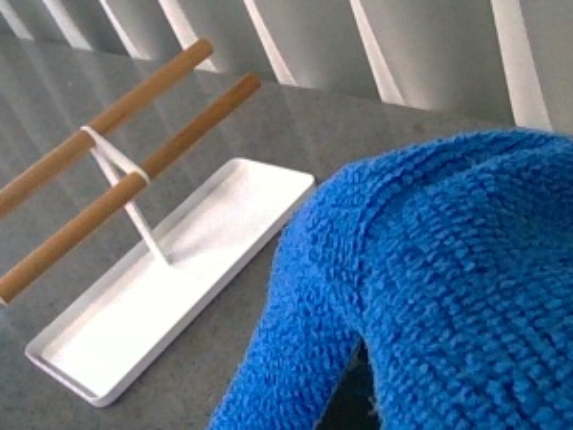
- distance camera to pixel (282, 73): 839 millimeters
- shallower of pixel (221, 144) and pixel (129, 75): Pixel (221, 144)
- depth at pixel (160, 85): 619 millimeters
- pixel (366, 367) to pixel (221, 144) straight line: 720 millimeters
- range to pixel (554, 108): 588 millimeters
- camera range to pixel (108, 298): 643 millimeters
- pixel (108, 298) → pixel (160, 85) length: 181 millimeters
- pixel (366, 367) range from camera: 79 millimeters
